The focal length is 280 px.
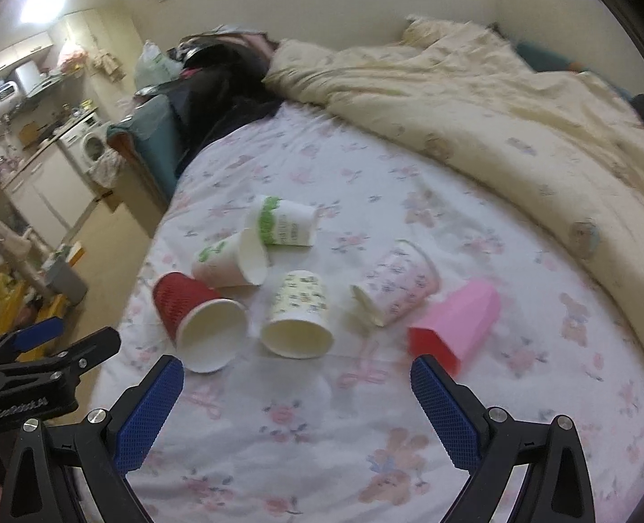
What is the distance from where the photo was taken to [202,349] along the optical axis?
255 millimetres

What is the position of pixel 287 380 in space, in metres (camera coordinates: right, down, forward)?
(-0.033, 0.120, 0.259)

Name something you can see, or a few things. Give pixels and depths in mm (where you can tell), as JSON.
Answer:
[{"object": "red ribbed cup", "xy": [186, 303], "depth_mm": 244}, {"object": "pink faceted cup", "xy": [461, 321], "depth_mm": 213}, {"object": "cream duvet", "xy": [511, 114]}, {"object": "pink-patterned white cup", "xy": [398, 285], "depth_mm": 250}, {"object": "yellowish patterned cup", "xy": [301, 312], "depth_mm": 238}]

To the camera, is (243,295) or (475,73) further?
(475,73)

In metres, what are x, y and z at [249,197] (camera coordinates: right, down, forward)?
(-0.126, -0.114, 0.469)

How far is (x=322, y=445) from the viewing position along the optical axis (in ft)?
0.690

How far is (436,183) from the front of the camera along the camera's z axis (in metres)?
0.408

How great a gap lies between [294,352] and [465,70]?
39.76 inches

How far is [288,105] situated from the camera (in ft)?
2.663

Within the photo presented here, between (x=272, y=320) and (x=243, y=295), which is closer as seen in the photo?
(x=272, y=320)

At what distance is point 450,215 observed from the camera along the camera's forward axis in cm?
36.1

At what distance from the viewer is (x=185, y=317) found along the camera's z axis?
227 mm

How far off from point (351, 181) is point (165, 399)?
433 mm

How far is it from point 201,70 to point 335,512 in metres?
1.162

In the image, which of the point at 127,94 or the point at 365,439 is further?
the point at 127,94

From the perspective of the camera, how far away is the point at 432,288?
25.6 centimetres

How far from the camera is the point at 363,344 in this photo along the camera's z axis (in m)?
0.273

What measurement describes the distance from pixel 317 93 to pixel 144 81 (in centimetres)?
77.5
